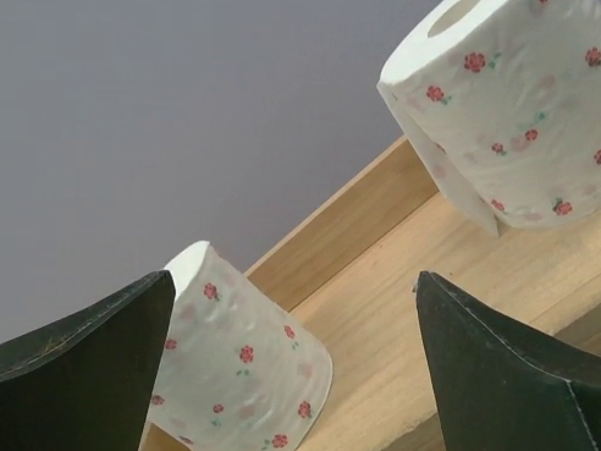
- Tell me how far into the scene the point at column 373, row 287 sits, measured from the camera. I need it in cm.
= 35
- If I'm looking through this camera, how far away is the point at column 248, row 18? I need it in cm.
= 46
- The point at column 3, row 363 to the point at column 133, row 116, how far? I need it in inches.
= 17
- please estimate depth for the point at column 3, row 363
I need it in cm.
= 8
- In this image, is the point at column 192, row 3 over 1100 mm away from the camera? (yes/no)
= no
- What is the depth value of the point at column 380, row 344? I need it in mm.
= 295
